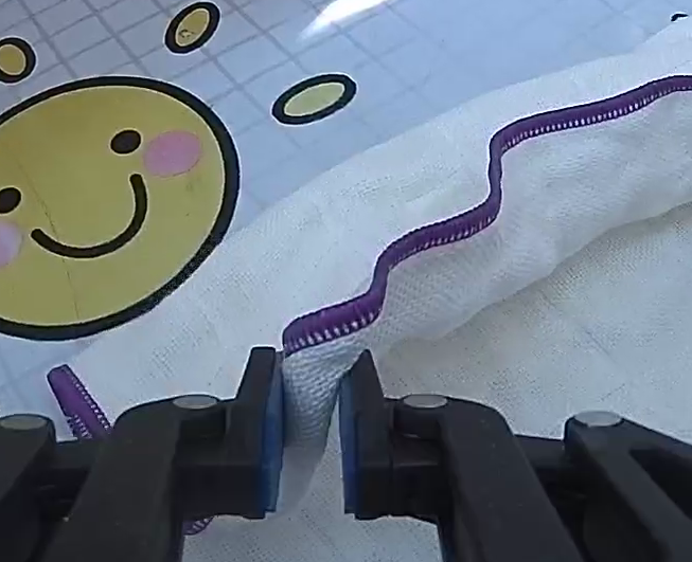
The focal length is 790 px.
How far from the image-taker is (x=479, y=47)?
0.299 metres

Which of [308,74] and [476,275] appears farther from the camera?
[308,74]

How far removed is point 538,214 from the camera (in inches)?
7.62

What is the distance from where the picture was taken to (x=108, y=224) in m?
0.261

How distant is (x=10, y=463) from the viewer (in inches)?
3.33

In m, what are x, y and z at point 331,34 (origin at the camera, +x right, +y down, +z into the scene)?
(-0.006, -0.099, 0.307)

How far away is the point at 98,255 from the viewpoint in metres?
0.253

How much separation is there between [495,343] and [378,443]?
0.130 meters

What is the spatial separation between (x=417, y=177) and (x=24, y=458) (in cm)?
12.8

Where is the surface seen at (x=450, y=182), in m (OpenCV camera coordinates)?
(0.026, -0.024, 0.190)

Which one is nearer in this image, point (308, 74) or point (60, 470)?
point (60, 470)

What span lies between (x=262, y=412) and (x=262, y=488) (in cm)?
1.4

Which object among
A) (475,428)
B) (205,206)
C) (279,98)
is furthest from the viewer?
(279,98)

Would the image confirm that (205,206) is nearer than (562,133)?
No

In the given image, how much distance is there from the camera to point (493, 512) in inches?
3.04

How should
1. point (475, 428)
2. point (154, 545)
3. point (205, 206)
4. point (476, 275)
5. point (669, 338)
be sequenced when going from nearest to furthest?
1. point (154, 545)
2. point (475, 428)
3. point (476, 275)
4. point (669, 338)
5. point (205, 206)

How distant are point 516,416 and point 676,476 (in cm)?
13.1

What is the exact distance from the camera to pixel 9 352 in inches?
9.21

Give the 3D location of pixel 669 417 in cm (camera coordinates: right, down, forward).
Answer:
(9.3, 4.1, 21.3)

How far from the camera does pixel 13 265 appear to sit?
0.830 feet

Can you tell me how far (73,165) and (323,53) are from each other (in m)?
0.106

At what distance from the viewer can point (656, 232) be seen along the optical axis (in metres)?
0.247

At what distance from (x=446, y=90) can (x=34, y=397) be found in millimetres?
181
